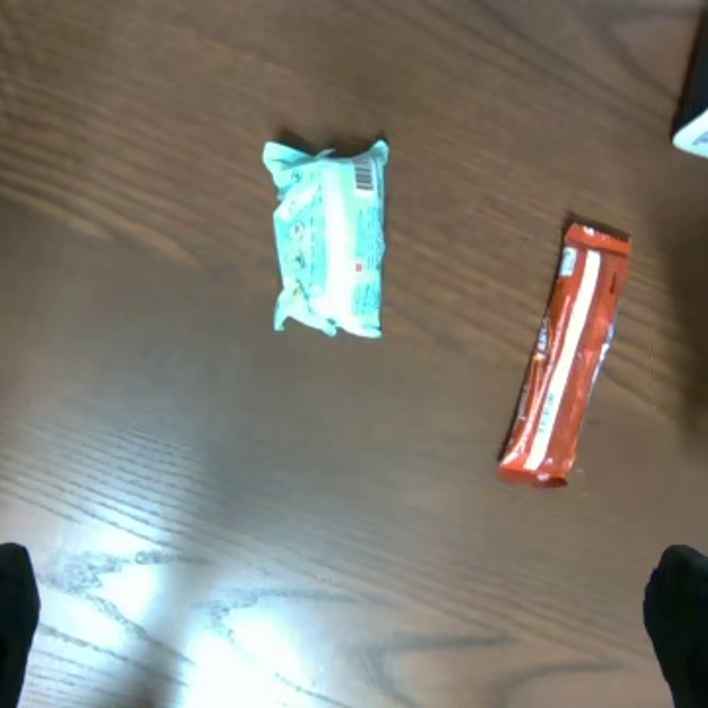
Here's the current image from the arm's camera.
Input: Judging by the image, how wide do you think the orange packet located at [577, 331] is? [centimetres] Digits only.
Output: 4.8
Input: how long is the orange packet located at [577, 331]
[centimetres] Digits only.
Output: 18.0
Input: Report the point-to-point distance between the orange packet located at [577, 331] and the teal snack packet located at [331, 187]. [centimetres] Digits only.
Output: 19.7
